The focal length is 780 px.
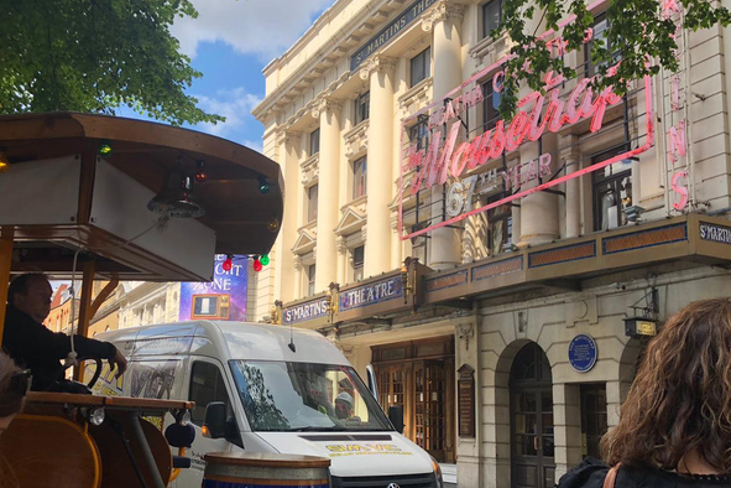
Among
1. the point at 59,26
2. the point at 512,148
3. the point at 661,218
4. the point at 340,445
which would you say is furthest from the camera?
the point at 512,148

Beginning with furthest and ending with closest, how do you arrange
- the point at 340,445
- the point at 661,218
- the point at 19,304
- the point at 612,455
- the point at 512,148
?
1. the point at 512,148
2. the point at 661,218
3. the point at 340,445
4. the point at 19,304
5. the point at 612,455

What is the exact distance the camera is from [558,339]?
16967mm

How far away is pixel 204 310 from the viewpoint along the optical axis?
38.3m

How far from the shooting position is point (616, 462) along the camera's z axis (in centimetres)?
196

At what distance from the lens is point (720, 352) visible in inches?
74.3

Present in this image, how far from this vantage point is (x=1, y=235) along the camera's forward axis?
16.7ft

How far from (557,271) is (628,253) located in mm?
1673

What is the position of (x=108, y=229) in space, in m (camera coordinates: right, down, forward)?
(-1.72, -0.10, 5.13)

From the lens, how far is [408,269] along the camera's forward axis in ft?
64.3

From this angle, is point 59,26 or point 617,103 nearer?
point 59,26

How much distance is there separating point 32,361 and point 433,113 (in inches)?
695

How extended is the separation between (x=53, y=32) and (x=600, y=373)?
11.9m

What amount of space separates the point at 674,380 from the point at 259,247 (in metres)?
5.77

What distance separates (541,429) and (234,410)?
11.7 metres

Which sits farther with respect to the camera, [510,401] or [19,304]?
[510,401]

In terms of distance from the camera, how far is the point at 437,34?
22769mm

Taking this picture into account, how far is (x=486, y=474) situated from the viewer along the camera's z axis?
18.3 meters

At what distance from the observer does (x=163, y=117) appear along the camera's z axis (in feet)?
38.2

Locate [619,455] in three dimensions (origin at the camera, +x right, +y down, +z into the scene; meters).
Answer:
(0.62, 0.52, 1.94)

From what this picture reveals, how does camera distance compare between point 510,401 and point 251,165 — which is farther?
point 510,401

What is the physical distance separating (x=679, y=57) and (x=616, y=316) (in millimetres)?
5159

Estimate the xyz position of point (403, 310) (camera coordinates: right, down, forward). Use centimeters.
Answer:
(100, 175, 2060)
